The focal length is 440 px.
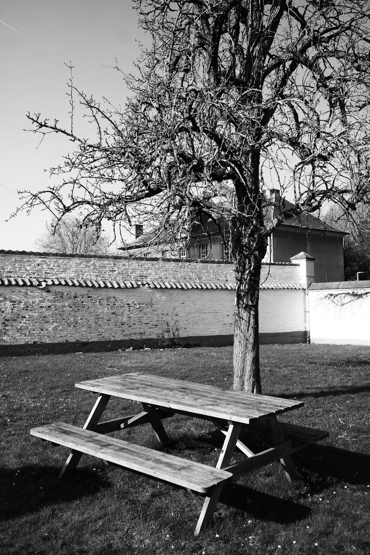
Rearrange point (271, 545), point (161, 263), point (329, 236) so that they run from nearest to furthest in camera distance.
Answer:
1. point (271, 545)
2. point (161, 263)
3. point (329, 236)

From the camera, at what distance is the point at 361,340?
18500 millimetres

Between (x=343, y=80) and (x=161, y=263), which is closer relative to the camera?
(x=343, y=80)

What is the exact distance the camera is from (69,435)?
4.08m

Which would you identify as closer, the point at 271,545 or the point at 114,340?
the point at 271,545

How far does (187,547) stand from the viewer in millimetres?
3008

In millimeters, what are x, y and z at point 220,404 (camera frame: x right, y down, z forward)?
(317, 1124, 3871)

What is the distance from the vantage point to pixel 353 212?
6348 millimetres

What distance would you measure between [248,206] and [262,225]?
97 centimetres

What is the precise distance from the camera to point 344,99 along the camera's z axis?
250 inches

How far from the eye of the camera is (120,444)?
380cm

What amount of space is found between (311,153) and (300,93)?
3.28 feet

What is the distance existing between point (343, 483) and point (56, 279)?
12250 millimetres

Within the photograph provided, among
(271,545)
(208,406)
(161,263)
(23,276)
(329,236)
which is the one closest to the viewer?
(271,545)

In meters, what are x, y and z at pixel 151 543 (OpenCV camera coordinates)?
(-0.23, 1.86, 3.06)

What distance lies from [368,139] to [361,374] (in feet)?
20.5

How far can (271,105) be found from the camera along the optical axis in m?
5.83

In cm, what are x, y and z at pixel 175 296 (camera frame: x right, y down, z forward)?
(-36, 74, 1719)

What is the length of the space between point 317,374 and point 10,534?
8126 millimetres

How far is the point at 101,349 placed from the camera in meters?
15.3

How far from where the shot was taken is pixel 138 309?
16.3 m

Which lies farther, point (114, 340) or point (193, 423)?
point (114, 340)

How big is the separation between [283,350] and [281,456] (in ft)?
37.1
